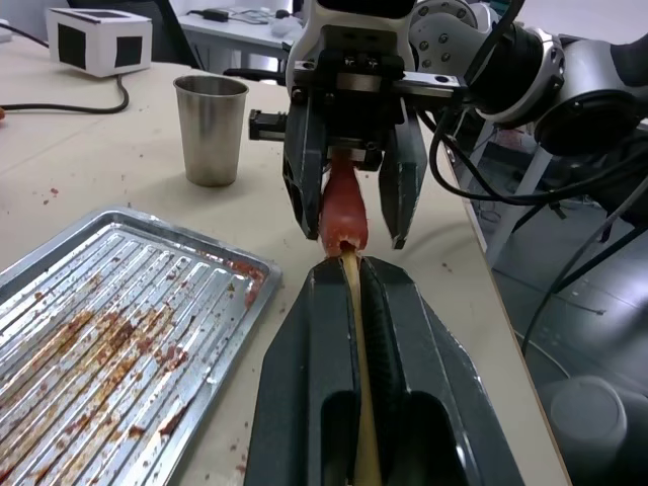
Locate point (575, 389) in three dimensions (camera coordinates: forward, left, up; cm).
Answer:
(36.3, -23.6, -13.2)

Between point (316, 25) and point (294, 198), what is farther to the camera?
point (316, 25)

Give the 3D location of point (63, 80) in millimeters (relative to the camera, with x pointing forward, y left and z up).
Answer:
(544, 357, 231)

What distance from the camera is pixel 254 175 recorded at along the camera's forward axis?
38.9 centimetres

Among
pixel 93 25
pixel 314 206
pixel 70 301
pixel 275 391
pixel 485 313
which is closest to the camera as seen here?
pixel 275 391

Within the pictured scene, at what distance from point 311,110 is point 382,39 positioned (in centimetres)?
4.8

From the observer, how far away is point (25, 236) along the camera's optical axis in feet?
0.873

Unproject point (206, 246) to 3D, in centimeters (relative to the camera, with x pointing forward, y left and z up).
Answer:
(27.5, 7.9, 0.0)

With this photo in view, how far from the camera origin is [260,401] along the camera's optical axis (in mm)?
60

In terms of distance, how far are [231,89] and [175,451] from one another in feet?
0.985

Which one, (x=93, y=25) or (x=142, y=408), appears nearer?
(x=142, y=408)

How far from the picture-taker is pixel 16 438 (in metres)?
0.162

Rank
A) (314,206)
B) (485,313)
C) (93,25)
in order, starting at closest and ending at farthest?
(314,206)
(485,313)
(93,25)

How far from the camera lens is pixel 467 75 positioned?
8.56 inches

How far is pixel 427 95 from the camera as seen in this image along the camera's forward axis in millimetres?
167

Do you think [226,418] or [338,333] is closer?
[338,333]

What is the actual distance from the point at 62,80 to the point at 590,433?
0.735 meters

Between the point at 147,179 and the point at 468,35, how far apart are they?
0.922 feet

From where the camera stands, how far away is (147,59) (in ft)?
2.079

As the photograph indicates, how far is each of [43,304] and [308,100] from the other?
0.182m

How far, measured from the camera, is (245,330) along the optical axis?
218mm

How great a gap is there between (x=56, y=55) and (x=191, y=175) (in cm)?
39.9

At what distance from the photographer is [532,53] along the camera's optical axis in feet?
0.834
